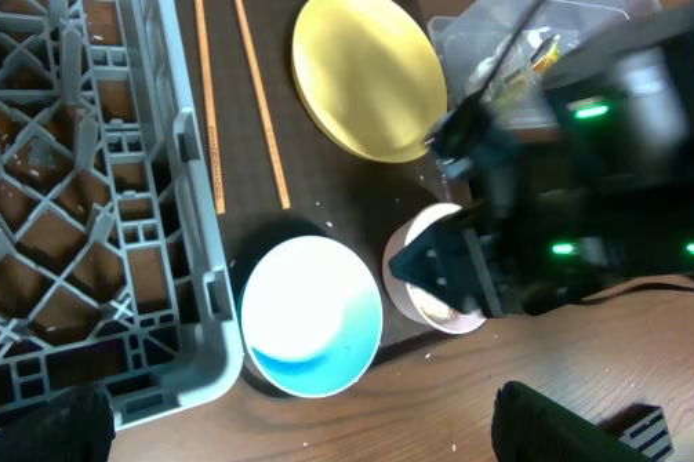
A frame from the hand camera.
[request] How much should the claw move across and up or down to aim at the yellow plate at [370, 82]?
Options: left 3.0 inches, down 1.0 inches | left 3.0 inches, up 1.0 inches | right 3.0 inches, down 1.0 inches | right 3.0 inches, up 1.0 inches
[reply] right 3.0 inches, up 1.0 inches
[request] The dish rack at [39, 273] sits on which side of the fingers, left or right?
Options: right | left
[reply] left
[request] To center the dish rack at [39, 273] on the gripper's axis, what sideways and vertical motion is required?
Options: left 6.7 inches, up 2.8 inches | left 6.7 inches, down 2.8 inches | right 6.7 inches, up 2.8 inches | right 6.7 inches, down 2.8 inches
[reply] left 6.7 inches, down 2.8 inches
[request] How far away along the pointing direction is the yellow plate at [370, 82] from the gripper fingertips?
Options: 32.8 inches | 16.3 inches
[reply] 16.3 inches
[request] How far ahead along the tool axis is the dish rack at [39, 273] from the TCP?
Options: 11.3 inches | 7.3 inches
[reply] 7.3 inches
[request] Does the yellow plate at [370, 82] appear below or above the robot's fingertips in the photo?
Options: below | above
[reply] above
